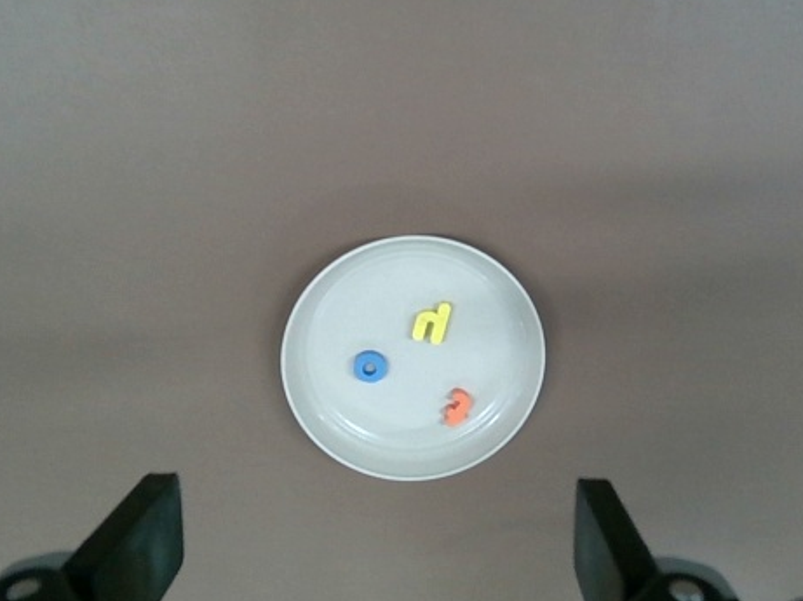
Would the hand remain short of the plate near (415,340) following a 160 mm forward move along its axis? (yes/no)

Yes

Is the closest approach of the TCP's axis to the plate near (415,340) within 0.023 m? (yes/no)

No

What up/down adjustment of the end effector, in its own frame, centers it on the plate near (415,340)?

Down by 53 mm

